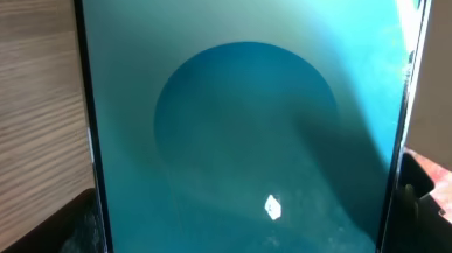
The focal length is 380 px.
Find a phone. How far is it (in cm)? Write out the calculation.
Position in the image: (251, 4)
Endpoints: (84, 92), (412, 92)
Apparent size = 412 - 84 = 328 px
Actual size ≈ 6.8 cm
Depth = focal length * actual size / apparent size = 380 * 6.8 / 328 = 7.9 cm
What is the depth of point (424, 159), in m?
0.856
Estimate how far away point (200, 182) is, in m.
0.086
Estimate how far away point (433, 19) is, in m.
0.769
